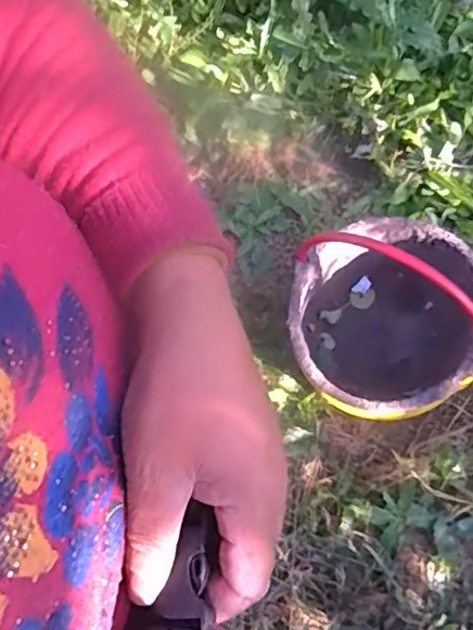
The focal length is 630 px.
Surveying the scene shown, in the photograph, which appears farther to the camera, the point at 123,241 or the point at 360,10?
the point at 360,10

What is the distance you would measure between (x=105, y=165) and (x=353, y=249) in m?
1.127

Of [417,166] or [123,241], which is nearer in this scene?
[123,241]

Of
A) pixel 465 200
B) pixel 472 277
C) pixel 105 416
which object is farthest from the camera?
pixel 465 200

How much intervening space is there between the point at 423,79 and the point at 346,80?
7.41 inches

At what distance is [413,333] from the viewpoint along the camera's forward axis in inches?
54.27

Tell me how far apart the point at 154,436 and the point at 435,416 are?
3.809 ft

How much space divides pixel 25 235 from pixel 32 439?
0.260 feet

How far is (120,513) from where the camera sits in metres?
0.263

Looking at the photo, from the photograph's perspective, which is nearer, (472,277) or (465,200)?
(472,277)

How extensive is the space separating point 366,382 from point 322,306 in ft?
0.622

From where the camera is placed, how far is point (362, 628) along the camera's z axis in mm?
1189

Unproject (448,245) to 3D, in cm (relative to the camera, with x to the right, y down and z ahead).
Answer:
(41.7, -14.1, 124.4)

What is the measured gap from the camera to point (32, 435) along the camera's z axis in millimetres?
216

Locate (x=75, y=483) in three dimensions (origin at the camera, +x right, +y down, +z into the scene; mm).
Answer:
(-60, 61, 233)

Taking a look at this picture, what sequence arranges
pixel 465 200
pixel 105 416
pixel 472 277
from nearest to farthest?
pixel 105 416 → pixel 472 277 → pixel 465 200

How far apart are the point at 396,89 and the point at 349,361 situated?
2.264 feet

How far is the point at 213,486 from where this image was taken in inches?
10.35

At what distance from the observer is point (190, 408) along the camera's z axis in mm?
255

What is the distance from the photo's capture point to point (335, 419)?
1342 mm

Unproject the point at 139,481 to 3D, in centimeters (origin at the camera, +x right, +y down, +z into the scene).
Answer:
(-4.0, 6.8, 26.0)

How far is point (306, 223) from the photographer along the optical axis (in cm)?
148.5

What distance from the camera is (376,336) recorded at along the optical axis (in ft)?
4.566
